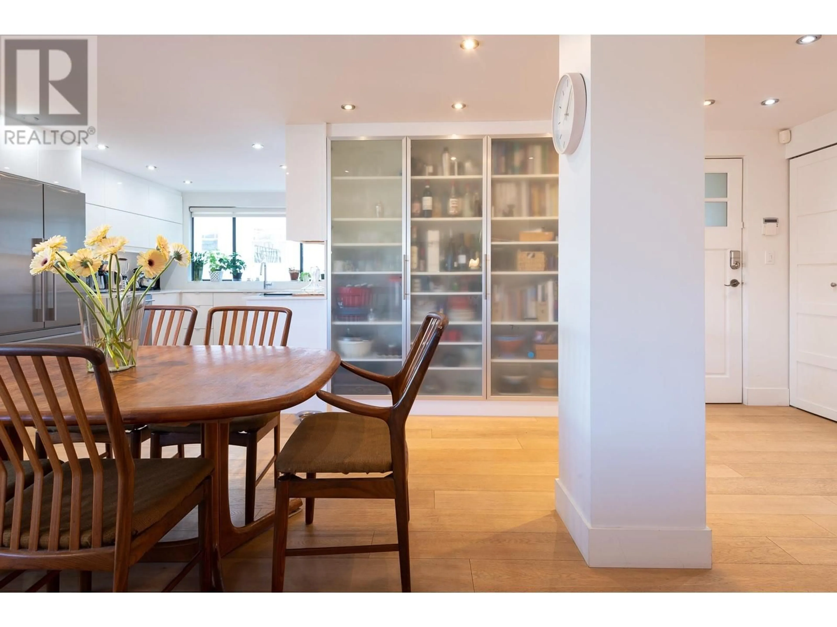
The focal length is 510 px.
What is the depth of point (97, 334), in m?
1.597
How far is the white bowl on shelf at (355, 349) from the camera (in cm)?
393.8
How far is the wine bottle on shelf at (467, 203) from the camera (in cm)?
387.9
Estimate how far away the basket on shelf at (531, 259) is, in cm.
384.6
